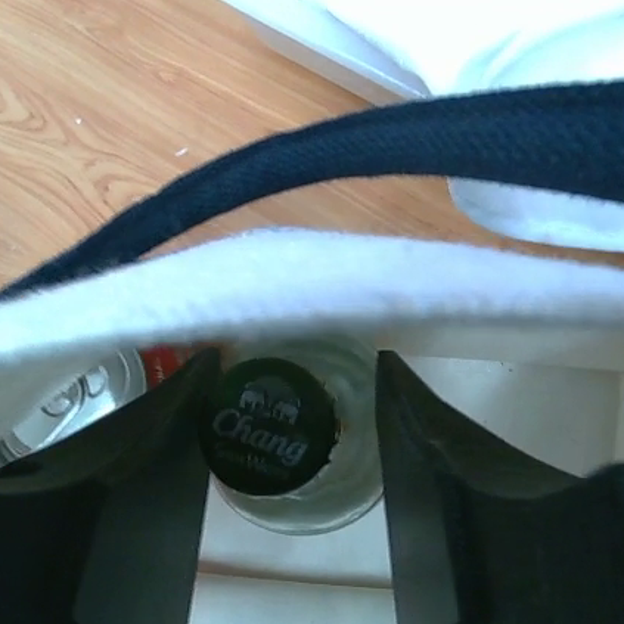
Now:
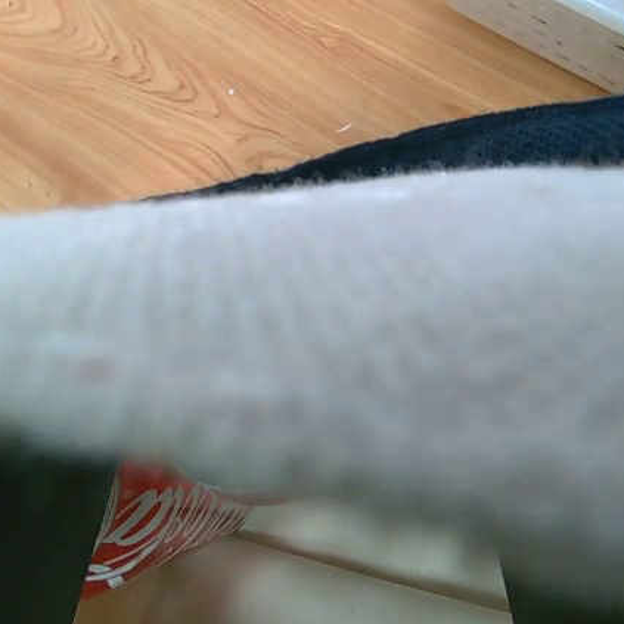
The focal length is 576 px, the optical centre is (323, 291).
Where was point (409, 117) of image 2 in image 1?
[237, 141]
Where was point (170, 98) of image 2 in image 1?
[20, 127]
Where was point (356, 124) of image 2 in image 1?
[191, 149]
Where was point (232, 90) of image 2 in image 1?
[79, 120]
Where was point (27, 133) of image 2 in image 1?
out of view
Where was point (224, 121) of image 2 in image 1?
[72, 148]
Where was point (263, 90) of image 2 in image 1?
[107, 119]
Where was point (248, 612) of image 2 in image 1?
hidden
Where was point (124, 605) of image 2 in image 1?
out of view
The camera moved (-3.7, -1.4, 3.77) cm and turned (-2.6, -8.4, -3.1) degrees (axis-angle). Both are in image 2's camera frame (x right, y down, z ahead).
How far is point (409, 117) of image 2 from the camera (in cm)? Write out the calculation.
Match in image 1: (237, 141)
Lens distortion: small
Corrected for the turn = (237, 141) rotated by (2.6, 8.4, 3.1) degrees = (330, 112)
Disparity in x = 330 - 409 = -79 px
Pixels from centre = 330 - 323 = 7 px
Depth = (focal length * move right - pixels from centre * move ahead) / disparity = (576 * (-3.7) - 7 * 3.77) / (-79) = (-2131.2 - 26.39) / (-79) = -2157.59 / (-79) = 27.3 cm
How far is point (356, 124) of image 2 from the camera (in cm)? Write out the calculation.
Match in image 1: (191, 149)
Lens distortion: small
Corrected for the turn = (191, 149) rotated by (2.6, 8.4, 3.1) degrees = (285, 120)
Disparity in x = 285 - 356 = -71 px
Pixels from centre = 285 - 323 = -38 px
Depth = (focal length * move right - pixels from centre * move ahead) / disparity = (576 * (-3.7) - (-38) * 3.77) / (-71) = (-2131.2 - (-143.26)) / (-71) = -1987.94 / (-71) = 28.0 cm
